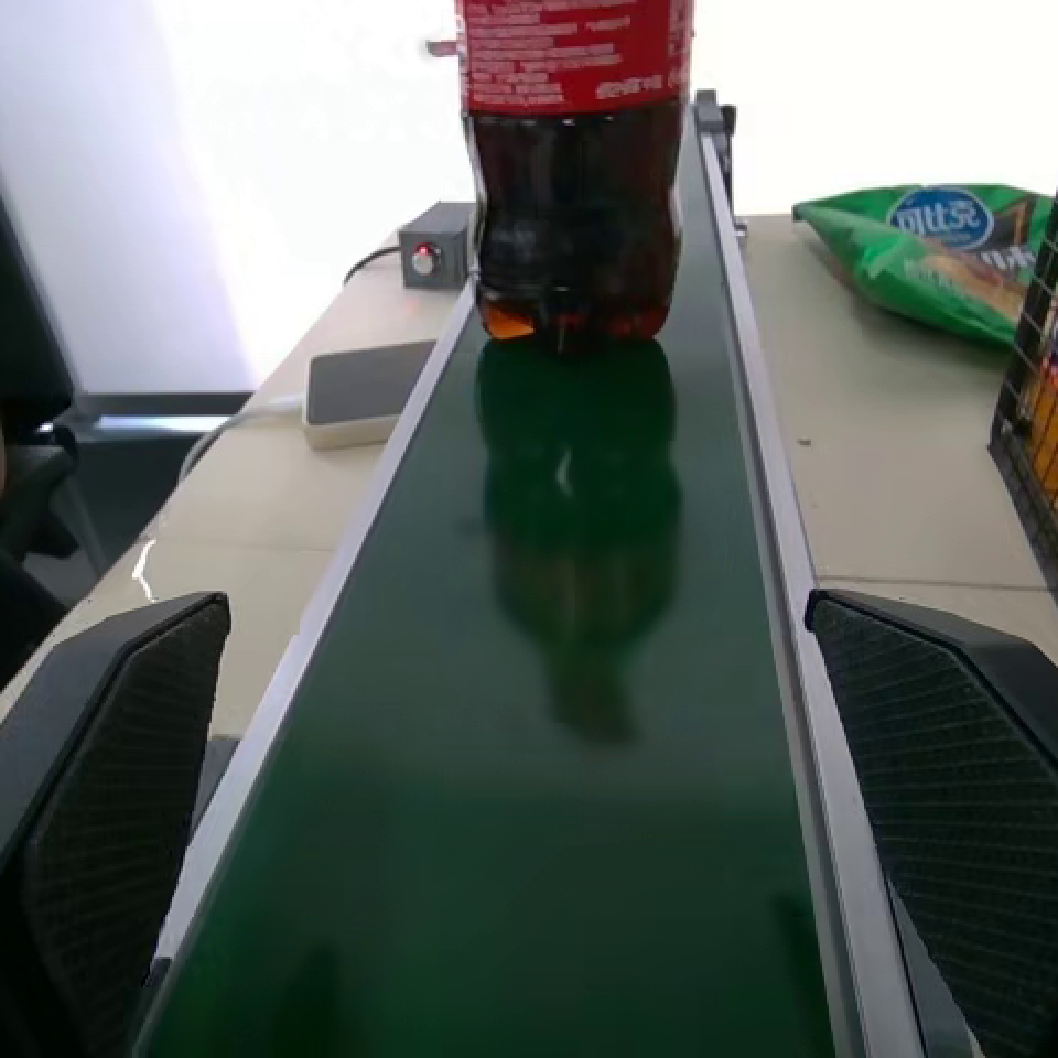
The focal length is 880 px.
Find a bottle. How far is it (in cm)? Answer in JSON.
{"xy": [574, 166], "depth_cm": 22.4}
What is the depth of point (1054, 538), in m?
0.271
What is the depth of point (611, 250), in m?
0.234
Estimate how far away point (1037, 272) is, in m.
0.282
